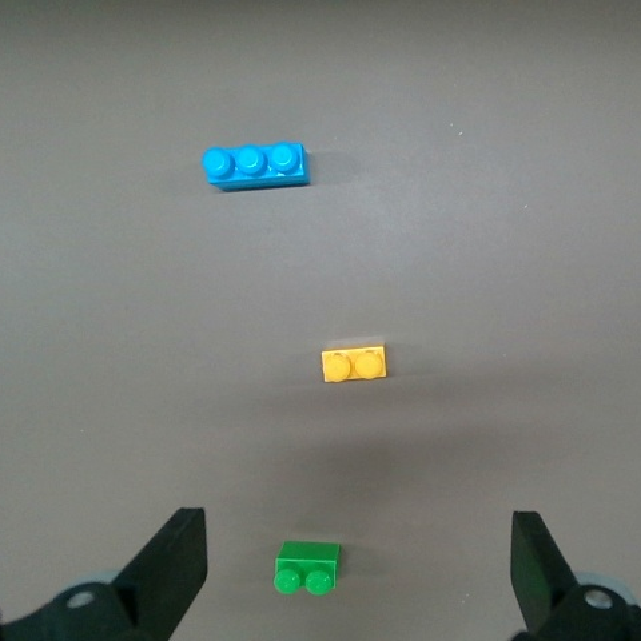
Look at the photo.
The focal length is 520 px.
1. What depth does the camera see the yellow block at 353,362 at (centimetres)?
Around 51.3cm.
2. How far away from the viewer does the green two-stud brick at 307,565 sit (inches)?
I'd say 21.1in.
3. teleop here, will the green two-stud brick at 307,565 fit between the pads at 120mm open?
Yes
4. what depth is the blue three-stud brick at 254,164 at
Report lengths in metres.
It's about 0.486m away.
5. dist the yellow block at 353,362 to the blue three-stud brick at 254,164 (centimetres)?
It's about 21.1cm.
